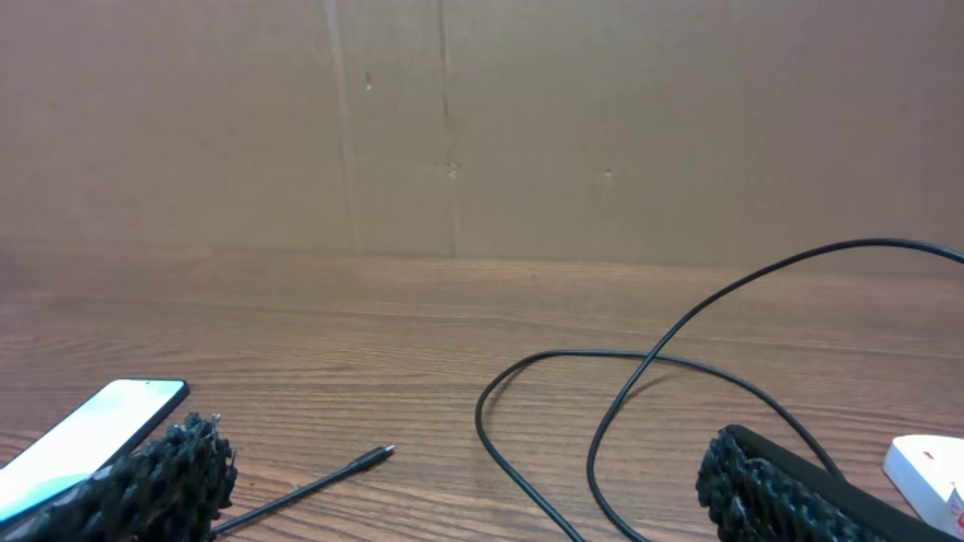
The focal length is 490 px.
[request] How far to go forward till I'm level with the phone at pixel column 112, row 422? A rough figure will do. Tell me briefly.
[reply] About 9 in.
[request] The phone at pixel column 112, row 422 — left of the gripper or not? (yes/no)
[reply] Yes
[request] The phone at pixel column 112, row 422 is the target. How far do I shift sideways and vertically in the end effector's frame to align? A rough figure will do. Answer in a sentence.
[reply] You'd move 11 in to the left and 8 in down.
